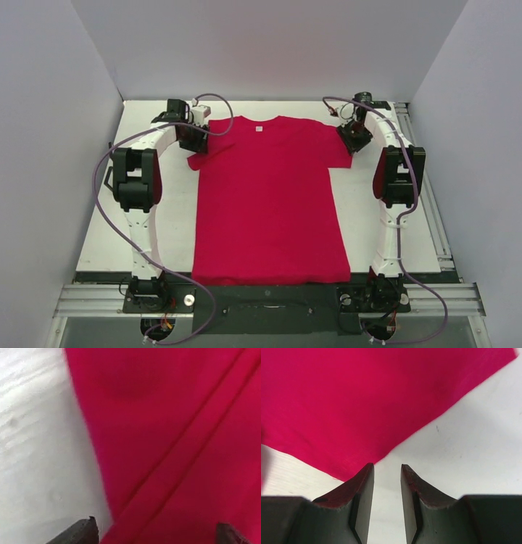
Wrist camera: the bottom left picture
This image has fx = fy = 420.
From the viewpoint of this photo, pixel x=208, y=386 is 147 mm away.
The z-distance from the camera to pixel x=177, y=420 is 148 mm.
Judging by eye, pixel x=30, y=462 is 150 mm from the camera.
In this image, the depth of pixel x=43, y=530 is roughly 156 mm.
